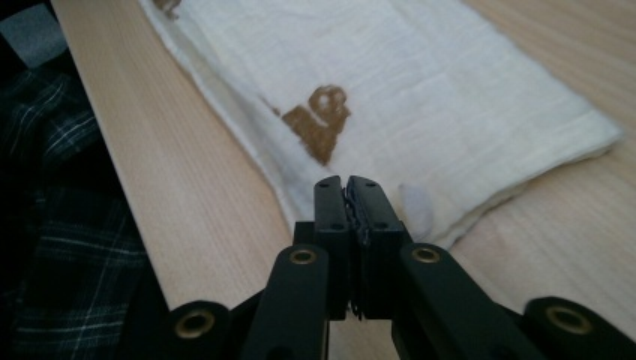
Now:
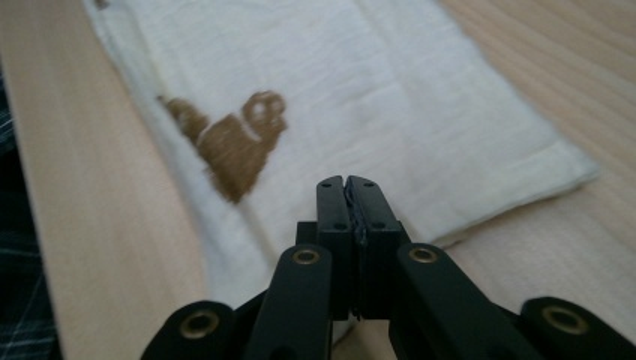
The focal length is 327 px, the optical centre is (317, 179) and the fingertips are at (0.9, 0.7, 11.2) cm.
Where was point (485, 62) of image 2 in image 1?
[520, 51]
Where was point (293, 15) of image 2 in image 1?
[342, 23]
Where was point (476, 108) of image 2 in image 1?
[517, 89]
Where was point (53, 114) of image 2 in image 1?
[132, 114]
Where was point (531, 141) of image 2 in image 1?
[569, 111]
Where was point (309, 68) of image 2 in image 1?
[363, 65]
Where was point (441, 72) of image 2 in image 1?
[482, 62]
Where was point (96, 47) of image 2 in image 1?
[166, 56]
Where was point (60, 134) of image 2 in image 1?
[141, 130]
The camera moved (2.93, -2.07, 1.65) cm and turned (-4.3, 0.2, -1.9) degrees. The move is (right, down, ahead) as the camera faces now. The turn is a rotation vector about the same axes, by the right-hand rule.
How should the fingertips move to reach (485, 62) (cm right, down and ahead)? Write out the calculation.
In image 1: (520, 51)
Lens distortion: small
Corrected for the turn = (520, 51) rotated by (4.3, -0.2, 1.9) degrees = (530, 29)
Shift in x = 530 − 485 = 45 px
Pixels from centre = 530 − 317 = 213 px
Depth = (focal length × move right − pixels from centre × move ahead) ÷ shift = (327 × 2.93 − 213 × 1.65) ÷ 45 = (958.11 − 351.45) ÷ 45 = 606.66 ÷ 45 = 13.5 cm
Right of the camera = (x − centre x) × depth ÷ focal length = (485 − 317) × 13.5 ÷ 327 = 6.9 cm
Down from the camera = (y − centre y) × depth ÷ focal length = (62 − 179) × 13.5 ÷ 327 = -4.8 cm
From the fingertips = (right, down, depth) − fingertips = (6.9, -4.8, 13.5) − (0.9, 0.7, 11.2) = (6.0, -5.5, 2.3) cm
If I closed now, would that point be between the fingertips? no
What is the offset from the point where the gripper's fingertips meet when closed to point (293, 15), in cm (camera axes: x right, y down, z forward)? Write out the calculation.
In image 1: (342, 23)
Lens distortion: small
Corrected for the turn = (342, 23) rotated by (4.3, -0.2, 1.9) degrees = (348, -7)
Shift in x = 348 − 293 = 55 px
Pixels from centre = 348 − 317 = 31 px
Depth = (focal length × move right − pixels from centre × move ahead) ÷ shift = (327 × 2.93 − 31 × 1.65) ÷ 55 = (958.11 − 51.15) ÷ 55 = 906.96 ÷ 55 = 16.5 cm
Right of the camera = (x − centre x) × depth ÷ focal length = (293 − 317) × 16.5 ÷ 327 = -1.2 cm
Down from the camera = (y − centre y) × depth ÷ focal length = (15 − 179) × 16.5 ÷ 327 = -8.3 cm
From the fingertips = (right, down, depth) − fingertips = (-1.2, -8.3, 16.5) − (0.9, 0.7, 11.2) = (-2.1, -9.0, 5.3) cm
If I closed now, would that point be between the fingertips? no
